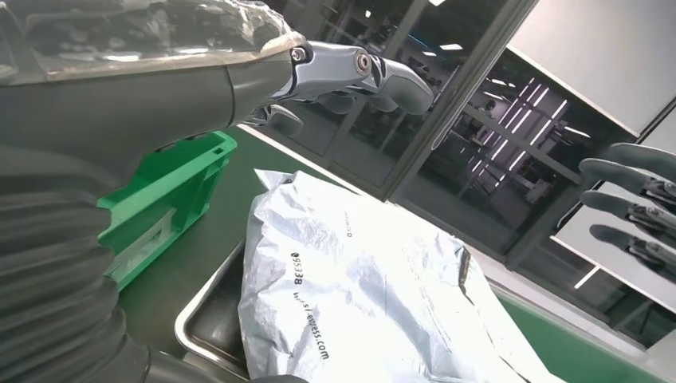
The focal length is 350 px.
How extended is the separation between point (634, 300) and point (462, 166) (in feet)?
5.627

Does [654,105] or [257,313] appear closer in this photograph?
[257,313]

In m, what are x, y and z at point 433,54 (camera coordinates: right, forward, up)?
(0.635, 2.302, 0.931)

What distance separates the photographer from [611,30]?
6.679 ft

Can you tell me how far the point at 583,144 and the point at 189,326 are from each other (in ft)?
9.530

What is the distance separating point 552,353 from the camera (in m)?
1.026

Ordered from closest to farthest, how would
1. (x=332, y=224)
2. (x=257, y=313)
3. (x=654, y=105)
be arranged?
(x=257, y=313) < (x=332, y=224) < (x=654, y=105)

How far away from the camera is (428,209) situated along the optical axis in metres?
2.804

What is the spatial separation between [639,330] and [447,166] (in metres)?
1.995

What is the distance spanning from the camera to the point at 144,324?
0.313m

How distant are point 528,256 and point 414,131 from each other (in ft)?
4.524

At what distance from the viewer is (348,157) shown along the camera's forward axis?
265.3 centimetres

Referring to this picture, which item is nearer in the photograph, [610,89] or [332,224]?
[332,224]

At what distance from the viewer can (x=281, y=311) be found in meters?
0.223

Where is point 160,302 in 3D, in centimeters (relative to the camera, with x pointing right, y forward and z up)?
(-17.7, 34.1, -10.8)

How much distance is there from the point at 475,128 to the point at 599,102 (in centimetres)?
75.7

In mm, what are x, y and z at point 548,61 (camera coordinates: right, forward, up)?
(1318, 2149, 829)

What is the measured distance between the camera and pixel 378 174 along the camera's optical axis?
2.694 m

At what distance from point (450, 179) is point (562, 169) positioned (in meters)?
0.796

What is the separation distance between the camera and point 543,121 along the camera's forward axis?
8.034 feet

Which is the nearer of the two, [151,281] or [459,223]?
[151,281]

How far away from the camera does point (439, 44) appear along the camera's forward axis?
89.32 inches

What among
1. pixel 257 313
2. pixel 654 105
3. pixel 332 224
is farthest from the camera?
pixel 654 105
